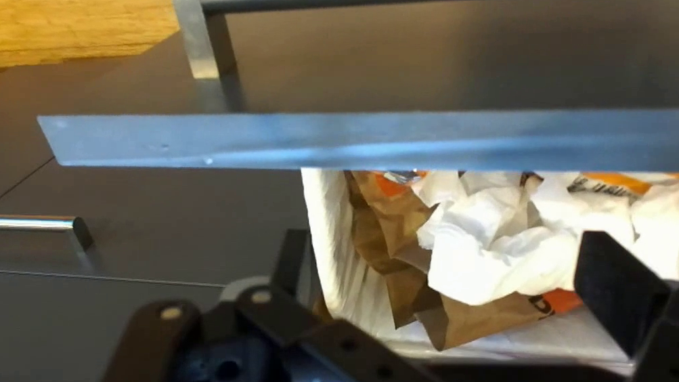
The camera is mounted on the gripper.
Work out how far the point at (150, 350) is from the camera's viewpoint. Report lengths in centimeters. 9.6 centimeters
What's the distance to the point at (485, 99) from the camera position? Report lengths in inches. 5.3 inches
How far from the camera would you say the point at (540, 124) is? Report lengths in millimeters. 126 millimeters
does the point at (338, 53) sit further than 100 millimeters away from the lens yes
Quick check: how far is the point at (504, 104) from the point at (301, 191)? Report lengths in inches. 16.5 inches
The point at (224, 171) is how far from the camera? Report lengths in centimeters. 59.7 centimeters
